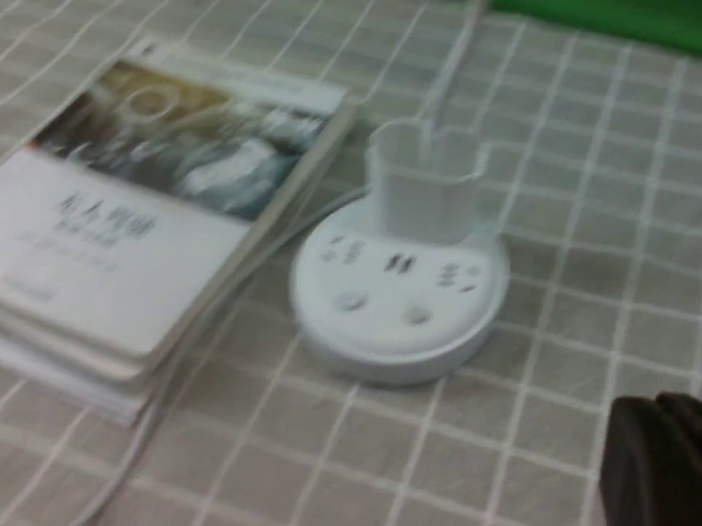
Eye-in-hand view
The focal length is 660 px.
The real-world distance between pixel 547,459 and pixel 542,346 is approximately 73 mm.
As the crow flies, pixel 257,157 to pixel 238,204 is 42 mm.
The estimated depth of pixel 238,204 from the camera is 437 mm.
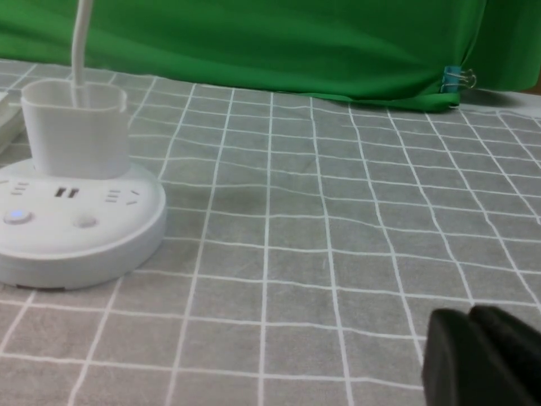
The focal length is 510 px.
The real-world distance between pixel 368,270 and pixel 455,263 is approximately 74 mm.
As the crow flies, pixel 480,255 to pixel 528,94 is 456 mm.
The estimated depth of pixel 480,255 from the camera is 409 mm.
